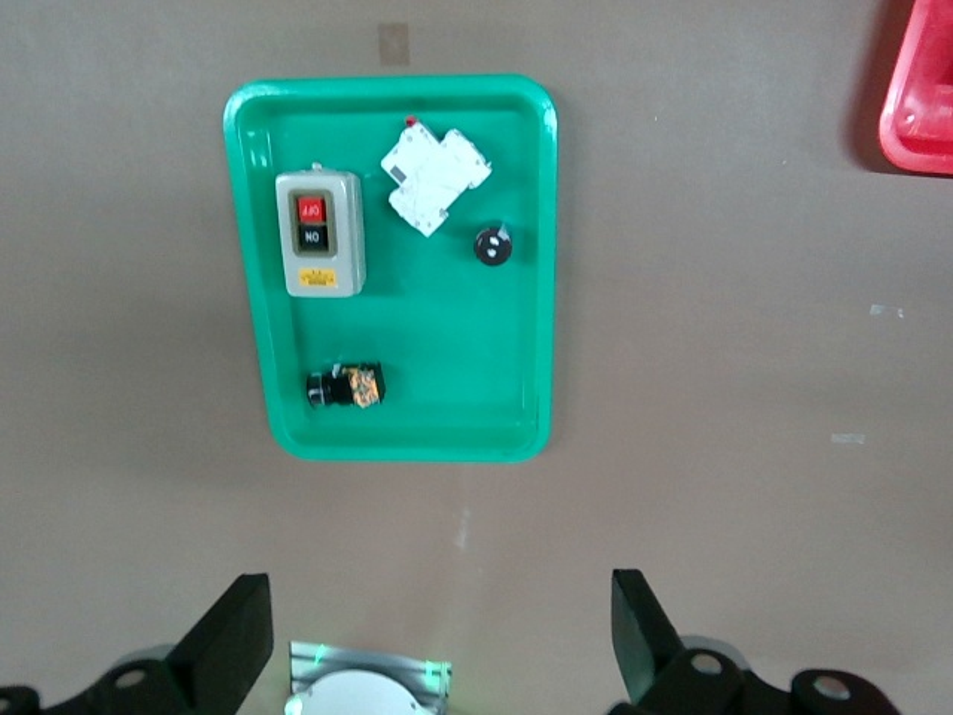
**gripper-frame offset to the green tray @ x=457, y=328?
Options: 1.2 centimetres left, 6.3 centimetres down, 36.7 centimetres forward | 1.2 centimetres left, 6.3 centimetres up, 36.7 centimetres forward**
1.2 centimetres left, 6.3 centimetres up, 36.7 centimetres forward

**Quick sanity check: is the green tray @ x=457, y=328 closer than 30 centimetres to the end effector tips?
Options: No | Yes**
No

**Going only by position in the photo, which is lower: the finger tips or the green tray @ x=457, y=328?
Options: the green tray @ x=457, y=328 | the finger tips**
the finger tips

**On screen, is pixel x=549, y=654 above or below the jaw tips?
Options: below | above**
below

